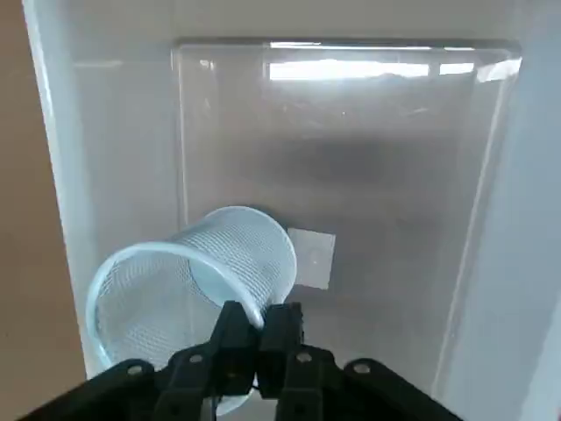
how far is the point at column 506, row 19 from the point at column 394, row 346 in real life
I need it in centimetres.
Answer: 23.0 cm
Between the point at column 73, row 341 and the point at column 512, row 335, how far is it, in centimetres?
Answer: 38.8 cm
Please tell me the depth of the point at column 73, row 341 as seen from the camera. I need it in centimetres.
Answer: 33.4 cm
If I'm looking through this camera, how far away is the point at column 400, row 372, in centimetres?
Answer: 27.0 cm
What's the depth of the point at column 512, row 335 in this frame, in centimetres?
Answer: 24.2 cm
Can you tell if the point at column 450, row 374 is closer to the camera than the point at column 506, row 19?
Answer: nope
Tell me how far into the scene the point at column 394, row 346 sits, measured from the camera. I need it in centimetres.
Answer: 26.4 cm
